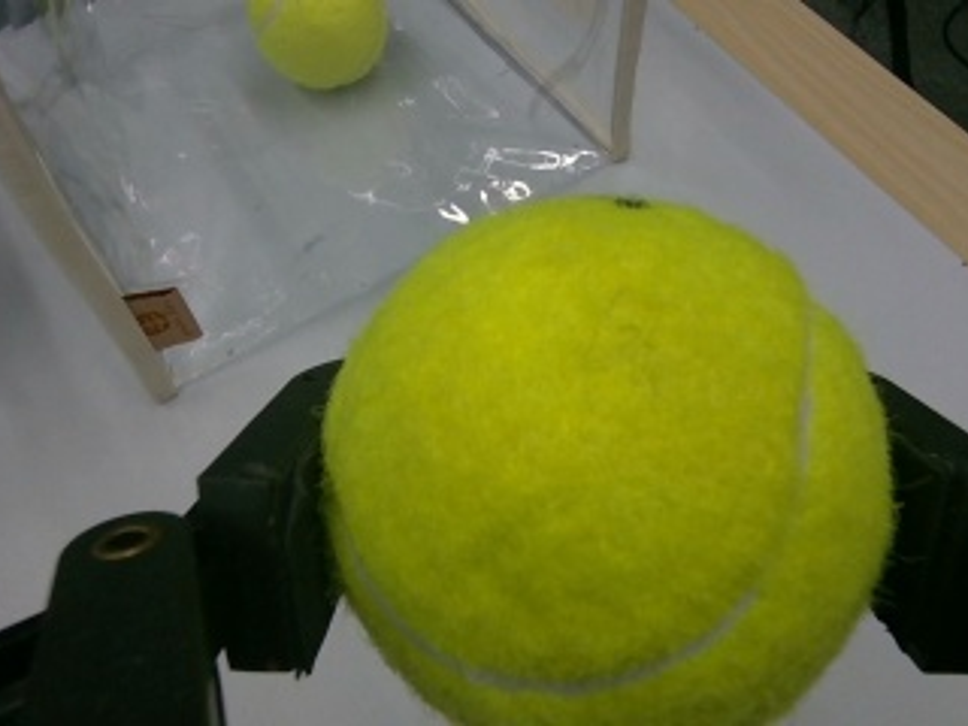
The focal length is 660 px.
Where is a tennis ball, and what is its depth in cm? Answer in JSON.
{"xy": [606, 506], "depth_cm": 5.6}
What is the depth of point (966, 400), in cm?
28.1
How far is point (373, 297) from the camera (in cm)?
29.7
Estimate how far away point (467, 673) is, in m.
0.06
